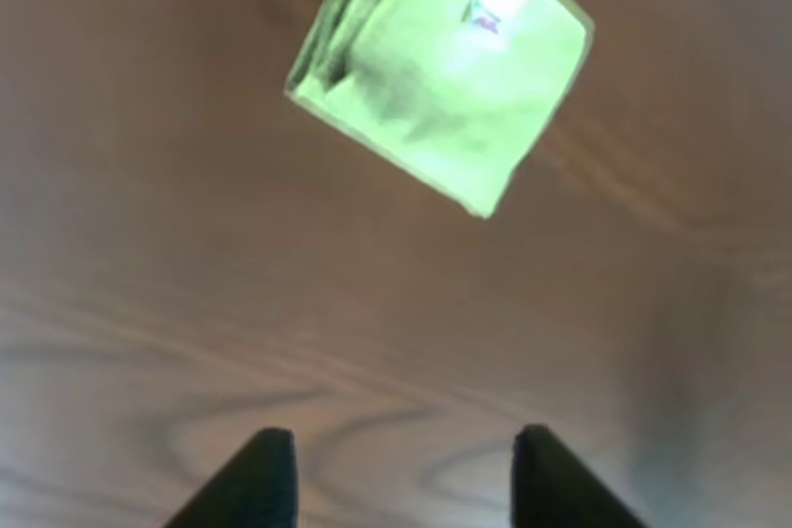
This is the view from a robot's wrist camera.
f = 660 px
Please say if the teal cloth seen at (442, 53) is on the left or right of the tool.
Right.
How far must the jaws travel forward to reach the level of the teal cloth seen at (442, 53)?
27.6cm.
